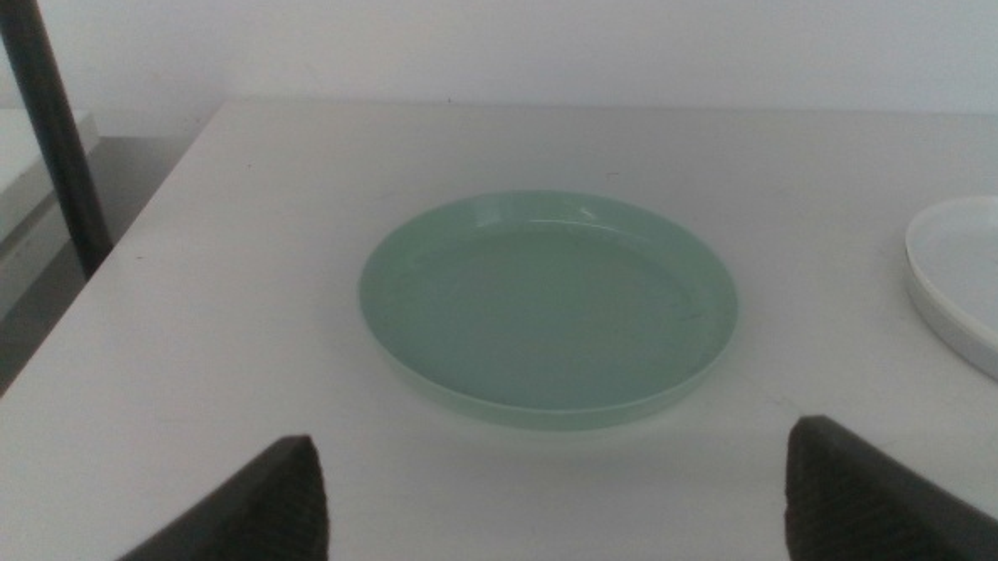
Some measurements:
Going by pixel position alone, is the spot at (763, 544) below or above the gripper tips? The spot at (763, 544) appears below the gripper tips in the photo.
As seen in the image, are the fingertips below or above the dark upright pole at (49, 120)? In the image, the fingertips are below the dark upright pole at (49, 120).
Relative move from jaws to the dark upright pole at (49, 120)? 23.5 cm left, 1.0 cm up and 27.0 cm forward to get there.
